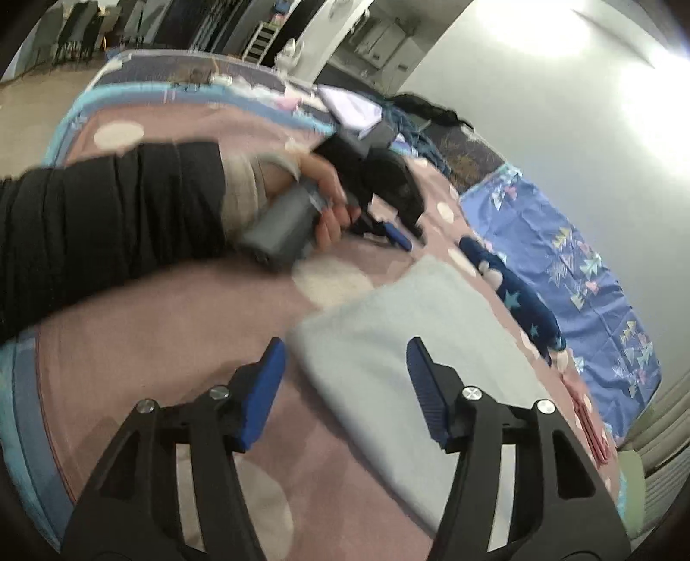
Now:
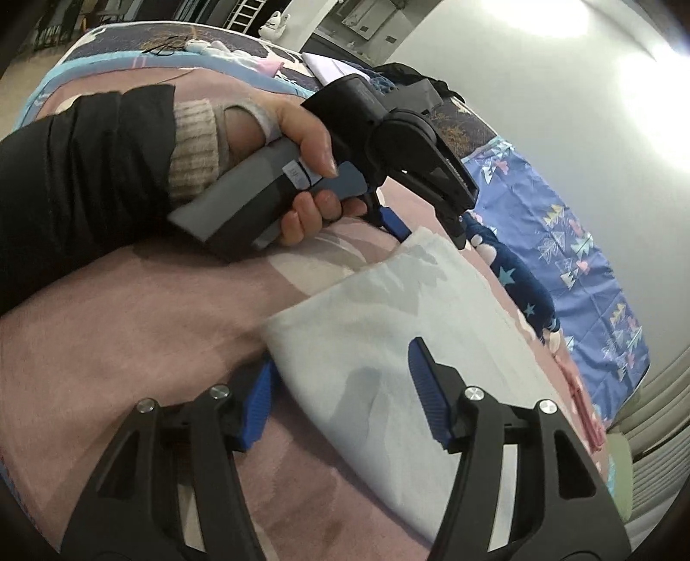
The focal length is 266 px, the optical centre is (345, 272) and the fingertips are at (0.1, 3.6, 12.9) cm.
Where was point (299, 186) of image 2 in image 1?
[322, 211]
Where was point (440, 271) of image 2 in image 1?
[444, 294]
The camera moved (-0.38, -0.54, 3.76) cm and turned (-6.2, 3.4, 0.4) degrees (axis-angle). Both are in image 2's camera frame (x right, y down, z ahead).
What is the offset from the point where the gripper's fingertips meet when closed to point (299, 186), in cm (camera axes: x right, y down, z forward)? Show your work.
In image 1: (322, 211)
Lens distortion: small
Without the rotation = (322, 211) rotated by (6.2, -3.4, -0.4) degrees = (304, 179)
Parallax in y = 179 - 186 = -7 px, too small to triangulate
Depth by eye ≈ 13.7 cm
Right of the camera ≈ -2.5 cm
Down from the camera ≈ -4.6 cm
From the fingertips = (right, down, depth) - fingertips = (-2.5, -4.6, 13.7) - (0.1, 3.6, 12.9) = (-2.6, -8.2, 0.8) cm
Between the fingers? no
